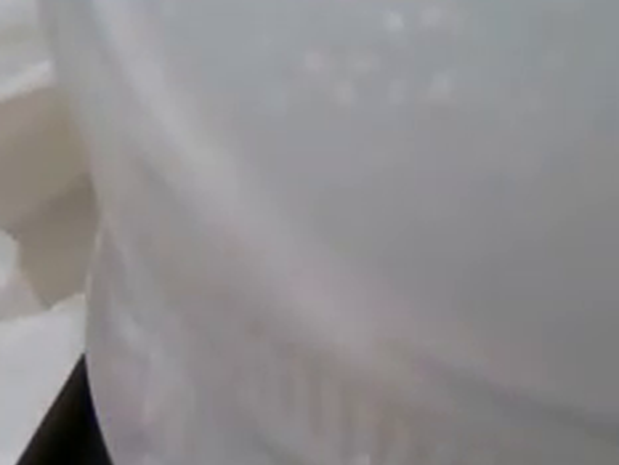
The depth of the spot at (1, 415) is 10.0 inches.
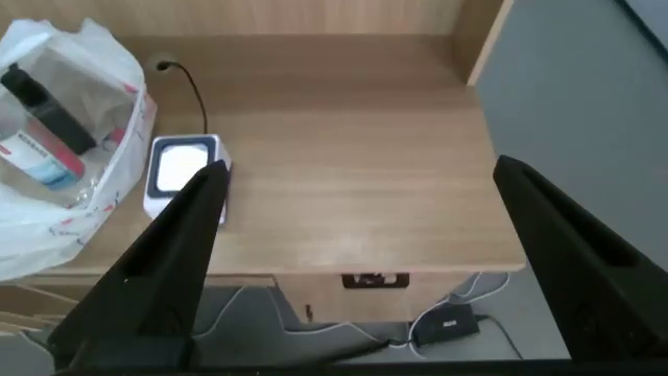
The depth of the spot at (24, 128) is 15.1 inches.
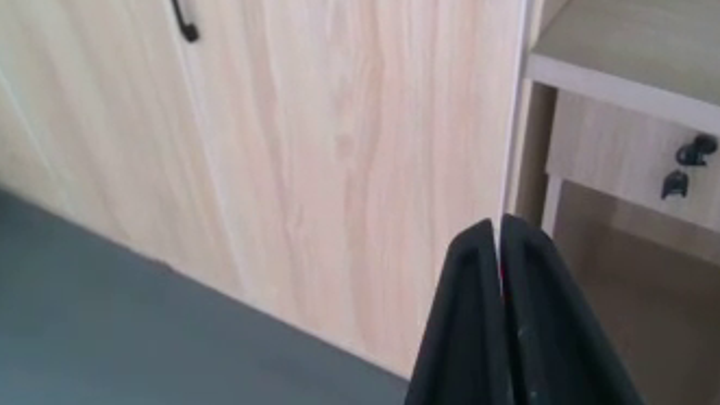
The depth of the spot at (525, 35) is 25.4 inches.
